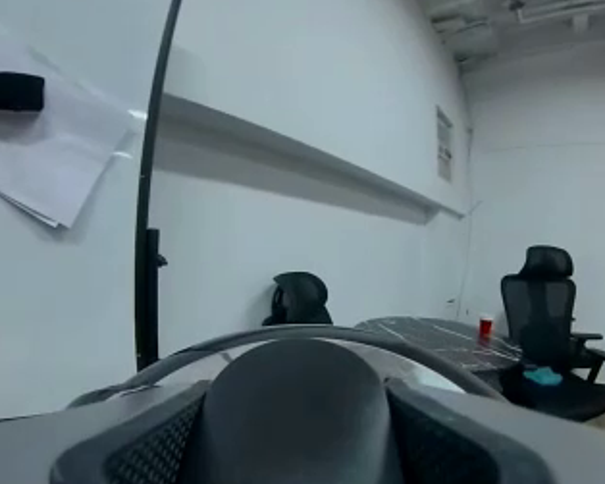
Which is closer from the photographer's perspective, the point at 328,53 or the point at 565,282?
the point at 328,53

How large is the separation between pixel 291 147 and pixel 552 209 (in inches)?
92.86

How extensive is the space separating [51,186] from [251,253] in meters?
0.694

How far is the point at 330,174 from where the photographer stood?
129.4 cm

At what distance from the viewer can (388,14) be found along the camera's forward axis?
1.423 meters

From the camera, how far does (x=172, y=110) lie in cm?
70.5

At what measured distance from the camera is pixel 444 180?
200.6 cm

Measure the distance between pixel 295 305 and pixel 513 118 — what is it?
2.706 metres

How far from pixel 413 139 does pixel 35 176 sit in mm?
1715

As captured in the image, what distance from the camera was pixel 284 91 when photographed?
0.878 m

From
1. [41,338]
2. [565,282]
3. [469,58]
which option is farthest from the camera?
[469,58]

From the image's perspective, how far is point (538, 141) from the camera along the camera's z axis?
207.7cm

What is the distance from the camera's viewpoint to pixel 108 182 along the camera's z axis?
1.364 feet

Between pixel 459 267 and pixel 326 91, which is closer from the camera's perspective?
pixel 326 91

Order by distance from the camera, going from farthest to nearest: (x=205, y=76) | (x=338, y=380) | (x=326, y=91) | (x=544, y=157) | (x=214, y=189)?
(x=544, y=157) > (x=326, y=91) > (x=214, y=189) > (x=205, y=76) > (x=338, y=380)

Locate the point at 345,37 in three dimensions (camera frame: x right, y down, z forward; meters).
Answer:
(0.191, -0.897, 1.119)

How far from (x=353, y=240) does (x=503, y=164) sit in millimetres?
1917

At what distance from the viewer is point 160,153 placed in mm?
760

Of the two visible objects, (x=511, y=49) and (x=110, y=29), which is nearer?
(x=110, y=29)

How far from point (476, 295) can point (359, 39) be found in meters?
2.283

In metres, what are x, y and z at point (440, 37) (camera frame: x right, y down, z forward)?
(1.209, -1.792, 2.112)

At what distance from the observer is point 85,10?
34.3 centimetres

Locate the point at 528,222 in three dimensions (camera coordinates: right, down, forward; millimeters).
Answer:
(1943, -166, 2137)
